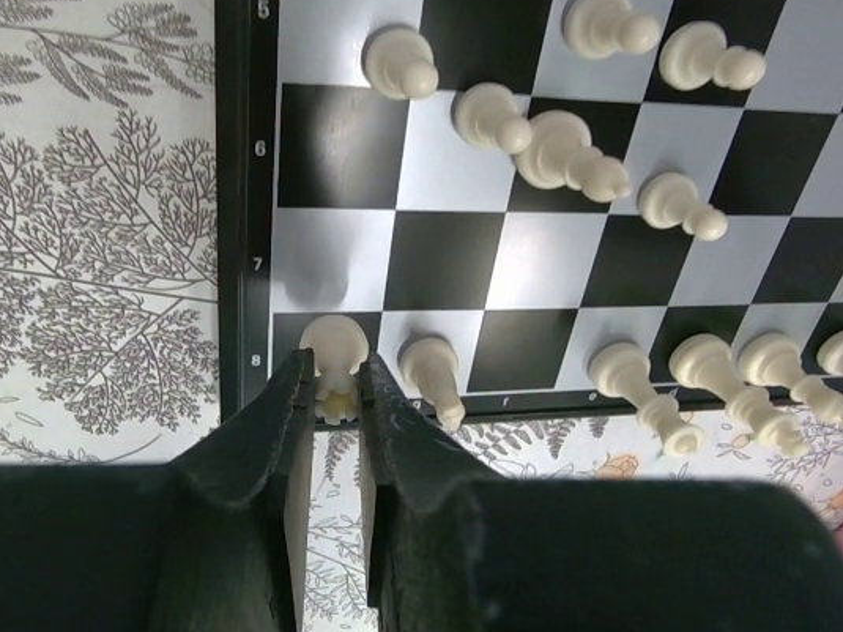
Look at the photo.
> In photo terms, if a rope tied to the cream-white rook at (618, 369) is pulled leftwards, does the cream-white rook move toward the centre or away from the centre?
toward the centre
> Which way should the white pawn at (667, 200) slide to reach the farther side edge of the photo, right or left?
left
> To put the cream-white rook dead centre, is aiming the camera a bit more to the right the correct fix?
yes
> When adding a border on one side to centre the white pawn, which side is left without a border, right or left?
left
